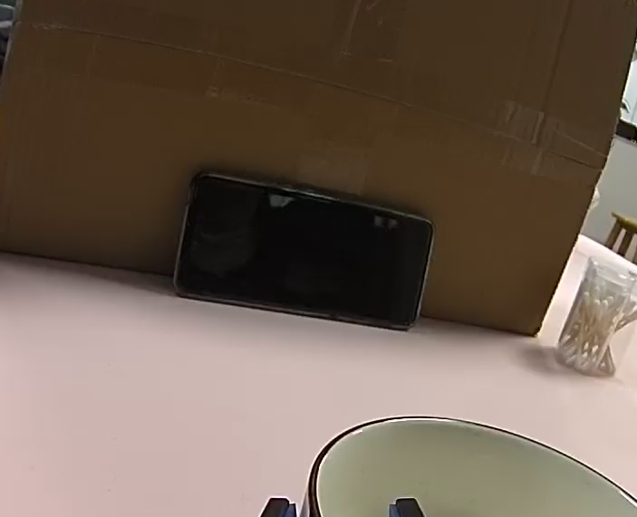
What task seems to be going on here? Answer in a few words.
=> Possibly handling the bowl; unclear from one photo
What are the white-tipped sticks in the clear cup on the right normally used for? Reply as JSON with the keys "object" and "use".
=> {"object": "cotton swabs", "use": "cleaning small areas or applying makeup or ointment"}
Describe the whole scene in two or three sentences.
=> A dark-screened phone leans sideways against a large brown cardboard box on a pale pink table. A pale green bowl with a dark rim is in the foreground, partly cut off by the bottom edge of the photo. To the right is a clear cup holding cotton swabs, with part of a room and a wooden stool visible behind it.
Depth-wise, the cardboard box at (294, 89) or the point at (489, 307): which comes first?
=> the cardboard box at (294, 89)
